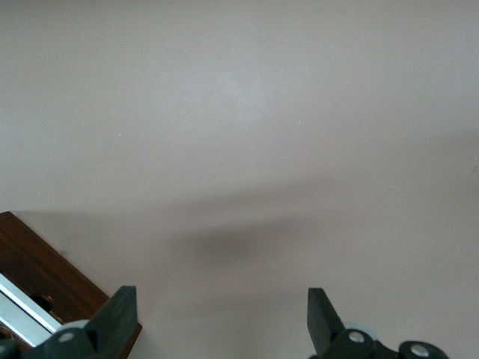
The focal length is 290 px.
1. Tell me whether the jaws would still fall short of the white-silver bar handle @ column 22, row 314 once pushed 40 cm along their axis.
no
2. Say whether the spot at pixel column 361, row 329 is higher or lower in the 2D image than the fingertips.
lower
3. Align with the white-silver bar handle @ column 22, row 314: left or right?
left
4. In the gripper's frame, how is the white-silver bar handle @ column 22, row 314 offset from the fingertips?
31.1 cm to the left, 18.4 cm down, 24.1 cm forward
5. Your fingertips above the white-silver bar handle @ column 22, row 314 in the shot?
yes
